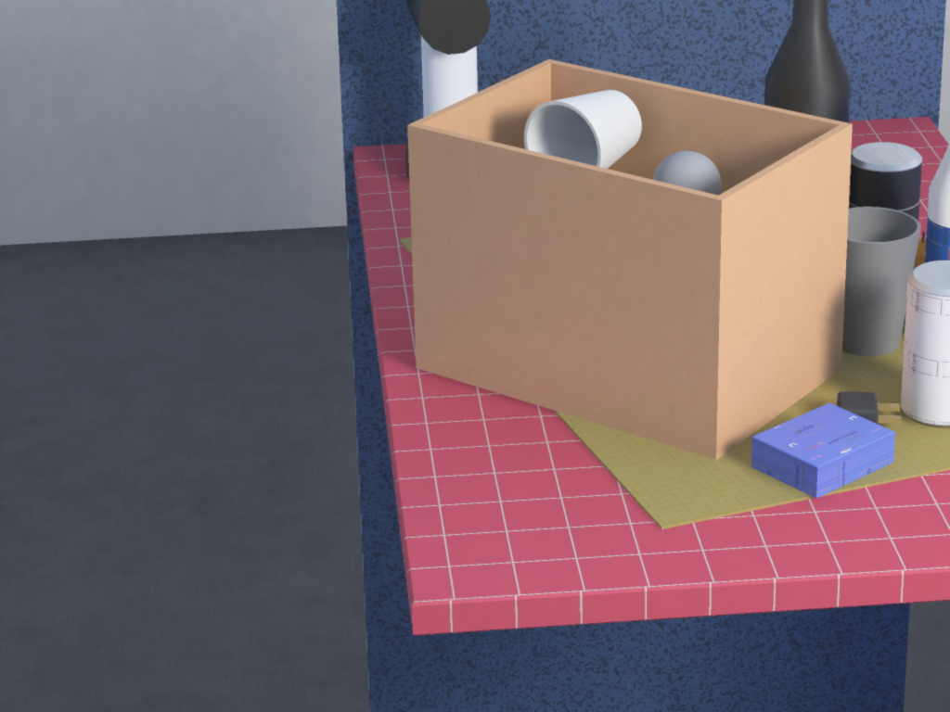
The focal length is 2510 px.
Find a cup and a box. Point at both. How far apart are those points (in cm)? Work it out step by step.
Cup: pixel (584, 128), depth ≈ 214.9 cm
Box: pixel (823, 450), depth ≈ 193.3 cm
Offset across the image ≈ 31.9 cm
Depth offset = 214.9 − 193.3 = 21.6 cm
Distance = √(offset across the image² + depth offset²) = √(31.9² + 21.6²) = 38.5 cm
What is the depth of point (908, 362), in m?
2.017
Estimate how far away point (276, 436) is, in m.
3.801
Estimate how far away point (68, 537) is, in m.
3.532
